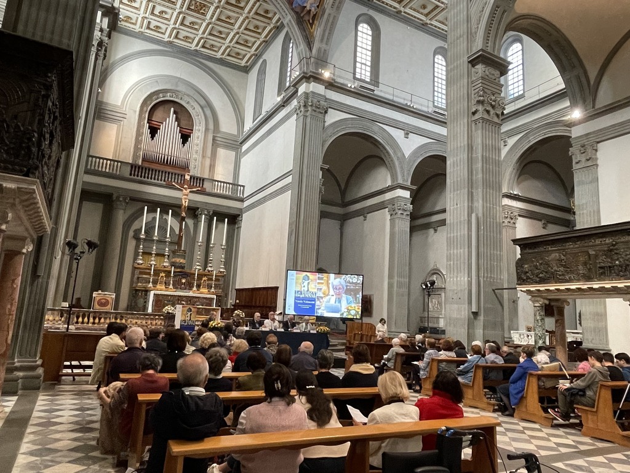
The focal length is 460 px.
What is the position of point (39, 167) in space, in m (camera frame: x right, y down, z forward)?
(-2.34, -0.59, 3.88)

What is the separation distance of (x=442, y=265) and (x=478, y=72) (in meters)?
11.9

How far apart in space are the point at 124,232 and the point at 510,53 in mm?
17280

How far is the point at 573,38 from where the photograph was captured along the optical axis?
42.8 feet

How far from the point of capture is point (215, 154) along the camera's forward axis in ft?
68.8

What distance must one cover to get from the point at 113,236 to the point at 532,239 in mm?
14643

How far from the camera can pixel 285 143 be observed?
17.0 m

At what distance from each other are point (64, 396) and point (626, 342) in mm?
12287

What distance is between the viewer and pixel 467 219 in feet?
32.7

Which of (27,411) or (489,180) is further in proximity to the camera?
(489,180)

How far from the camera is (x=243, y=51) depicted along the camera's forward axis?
21.1m

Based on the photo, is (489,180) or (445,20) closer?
(489,180)

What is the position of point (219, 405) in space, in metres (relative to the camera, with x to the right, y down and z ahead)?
(-0.56, 0.99, 2.68)

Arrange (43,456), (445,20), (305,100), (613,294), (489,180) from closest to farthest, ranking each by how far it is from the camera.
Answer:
(43,456), (613,294), (489,180), (305,100), (445,20)

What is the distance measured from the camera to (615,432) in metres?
5.43

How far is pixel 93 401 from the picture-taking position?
6301 mm

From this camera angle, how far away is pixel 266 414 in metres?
2.69

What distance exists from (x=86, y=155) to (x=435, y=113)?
537 inches

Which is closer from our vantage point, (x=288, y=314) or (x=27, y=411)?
(x=27, y=411)

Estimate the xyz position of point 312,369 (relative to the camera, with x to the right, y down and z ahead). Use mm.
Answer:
(-25, 1518, 5254)

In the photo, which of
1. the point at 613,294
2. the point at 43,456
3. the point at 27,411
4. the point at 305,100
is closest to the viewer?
the point at 43,456

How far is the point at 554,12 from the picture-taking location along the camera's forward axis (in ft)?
40.7

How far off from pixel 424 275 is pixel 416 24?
11195mm
